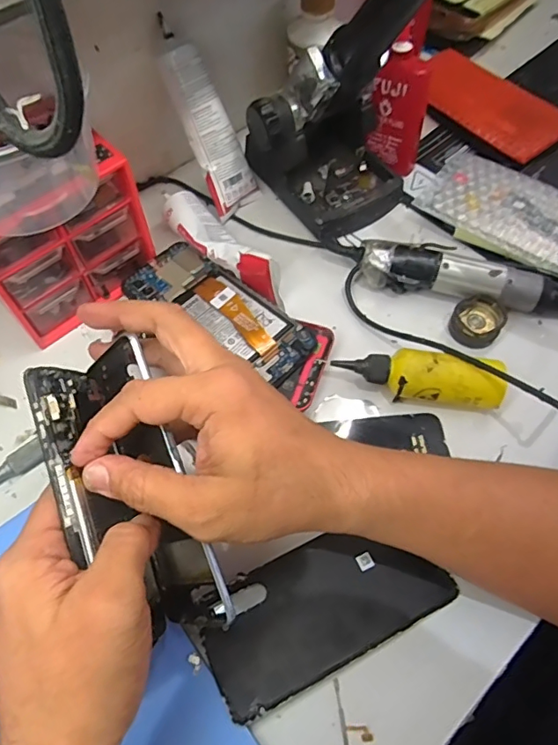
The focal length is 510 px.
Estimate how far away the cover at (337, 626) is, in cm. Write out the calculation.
Edges: (224, 699), (446, 572)
True size: about 16.0 cm
Size in pixels = sqrt((446 - 224)^2 + (699 - 572)^2) = 256 px
Depth = focal length * true size / size in pixels = 510 * 16.0 / 256 = 31.9 cm
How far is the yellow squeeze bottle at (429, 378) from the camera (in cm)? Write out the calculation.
Edges: (330, 365), (507, 385)
True size: about 13.1 cm
Size in pixels = sqrt((507 - 330)^2 + (385 - 365)^2) = 178 px
Depth = focal length * true size / size in pixels = 510 * 13.1 / 178 = 37.5 cm
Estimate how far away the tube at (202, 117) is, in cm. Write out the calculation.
Edges: (171, 38), (240, 204)
True size: about 15.9 cm
Size in pixels = sqrt((240 - 171)^2 + (204 - 38)^2) = 180 px
Depth = focal length * true size / size in pixels = 510 * 15.9 / 180 = 45.0 cm
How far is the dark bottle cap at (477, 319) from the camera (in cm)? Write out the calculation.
Edges: (448, 323), (506, 323)
True size: about 4.7 cm
Size in pixels = 506 - 448 = 58 px
Depth = focal length * true size / size in pixels = 510 * 4.7 / 58 = 41.3 cm
